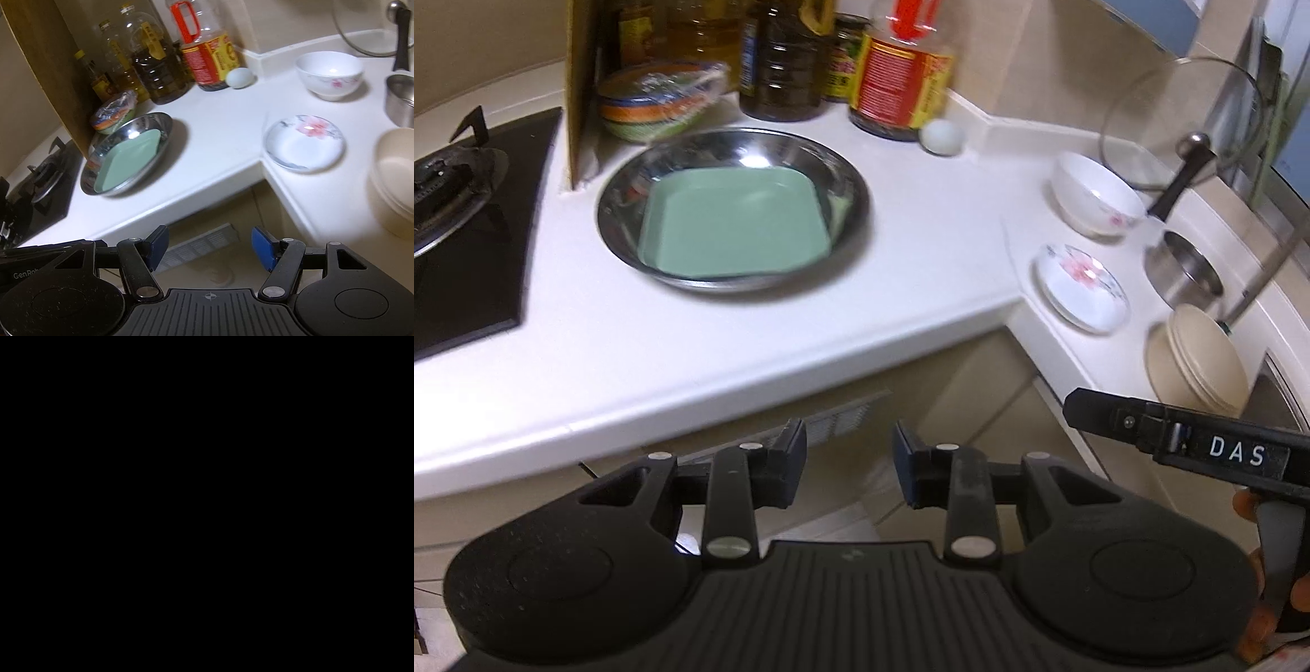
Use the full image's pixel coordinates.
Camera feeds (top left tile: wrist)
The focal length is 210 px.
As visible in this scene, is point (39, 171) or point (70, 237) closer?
point (70, 237)

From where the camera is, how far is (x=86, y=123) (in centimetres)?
51.8

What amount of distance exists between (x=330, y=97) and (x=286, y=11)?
0.224 metres

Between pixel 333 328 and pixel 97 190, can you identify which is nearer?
pixel 333 328

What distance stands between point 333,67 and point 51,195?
27.78 inches

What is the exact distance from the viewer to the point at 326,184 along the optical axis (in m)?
0.221

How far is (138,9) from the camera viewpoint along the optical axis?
18.39 inches

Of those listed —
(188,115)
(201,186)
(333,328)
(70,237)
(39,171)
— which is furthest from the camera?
(39,171)

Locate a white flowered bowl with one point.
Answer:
(330,74)

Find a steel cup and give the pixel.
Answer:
[412, 103]

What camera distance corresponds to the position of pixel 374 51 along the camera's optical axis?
0.388 meters

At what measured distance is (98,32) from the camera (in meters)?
0.540

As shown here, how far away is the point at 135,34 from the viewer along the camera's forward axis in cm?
41.2

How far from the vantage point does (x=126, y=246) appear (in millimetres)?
88

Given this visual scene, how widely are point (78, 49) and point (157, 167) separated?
22.97 inches

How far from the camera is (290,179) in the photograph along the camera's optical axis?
244 mm

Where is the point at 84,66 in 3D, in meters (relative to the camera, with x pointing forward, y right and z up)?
(0.515, -0.360, 0.305)

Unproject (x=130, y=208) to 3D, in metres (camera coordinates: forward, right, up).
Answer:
(0.313, -0.117, -0.060)

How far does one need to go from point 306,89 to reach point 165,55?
12.81 inches

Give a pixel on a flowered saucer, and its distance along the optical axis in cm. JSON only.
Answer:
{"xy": [304, 142], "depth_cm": 27.6}
